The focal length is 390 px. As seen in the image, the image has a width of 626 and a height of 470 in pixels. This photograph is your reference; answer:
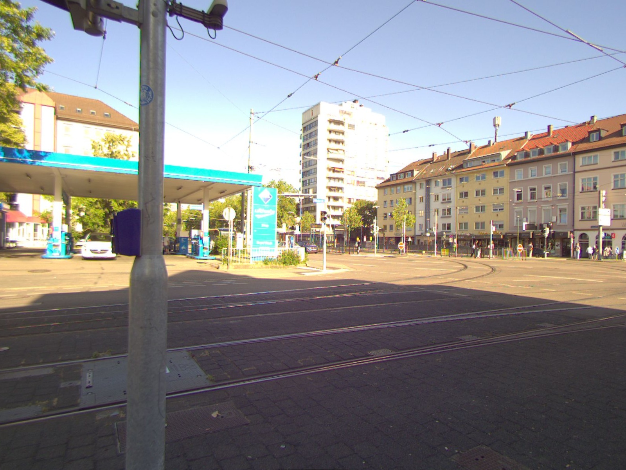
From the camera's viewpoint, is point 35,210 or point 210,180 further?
point 35,210

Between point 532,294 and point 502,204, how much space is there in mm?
60372

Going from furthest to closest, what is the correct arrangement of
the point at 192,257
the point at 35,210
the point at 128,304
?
the point at 35,210
the point at 192,257
the point at 128,304

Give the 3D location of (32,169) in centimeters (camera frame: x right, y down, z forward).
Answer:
(-1539, -343, 2133)

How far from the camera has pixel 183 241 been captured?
104 ft

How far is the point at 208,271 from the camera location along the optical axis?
15.8 m

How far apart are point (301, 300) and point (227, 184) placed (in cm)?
1886

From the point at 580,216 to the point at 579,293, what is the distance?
52991mm

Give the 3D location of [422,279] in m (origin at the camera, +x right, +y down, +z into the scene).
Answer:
(3.76, 1.46, 13.14)

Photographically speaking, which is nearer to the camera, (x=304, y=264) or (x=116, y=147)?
(x=304, y=264)

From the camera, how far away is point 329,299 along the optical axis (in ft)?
28.1

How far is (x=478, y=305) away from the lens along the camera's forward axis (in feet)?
26.3

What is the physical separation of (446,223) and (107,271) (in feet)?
233

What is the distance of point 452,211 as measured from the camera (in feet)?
239

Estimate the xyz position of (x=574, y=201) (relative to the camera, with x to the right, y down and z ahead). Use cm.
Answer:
(3706, -452, 5421)

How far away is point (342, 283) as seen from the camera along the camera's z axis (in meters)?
11.6

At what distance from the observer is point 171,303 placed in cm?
793

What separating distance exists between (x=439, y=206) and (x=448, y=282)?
2621 inches

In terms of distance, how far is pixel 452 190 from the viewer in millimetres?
72677

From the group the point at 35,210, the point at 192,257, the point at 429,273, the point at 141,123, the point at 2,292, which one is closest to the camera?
the point at 141,123

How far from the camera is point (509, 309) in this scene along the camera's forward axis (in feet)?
25.1

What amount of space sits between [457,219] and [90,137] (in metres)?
60.6

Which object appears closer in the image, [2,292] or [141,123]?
[141,123]
